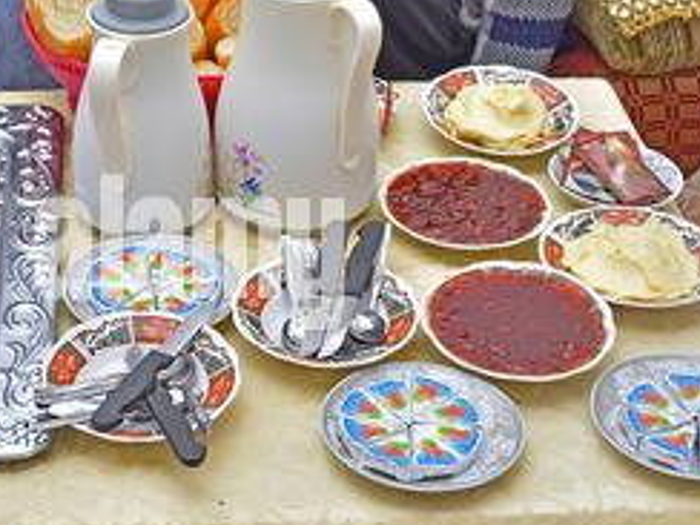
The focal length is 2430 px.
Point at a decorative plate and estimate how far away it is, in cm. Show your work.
Location: (423, 428)
Opposite edges: (322, 417), (523, 440)
Span in pixels = sqrt((523 - 322)**2 + (440 - 417)**2) = 202 px
Physical span ~ 16.5 cm
Distance from the camera = focal length * physical span / span in pixels = 2430 * 16.5 / 202 = 198.5 cm
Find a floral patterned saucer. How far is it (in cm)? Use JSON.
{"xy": [695, 417], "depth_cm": 198.4}
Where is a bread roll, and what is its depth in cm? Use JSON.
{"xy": [67, 10], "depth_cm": 235.7}
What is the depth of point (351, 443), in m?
1.97
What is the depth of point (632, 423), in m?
1.98
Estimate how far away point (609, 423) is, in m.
1.98
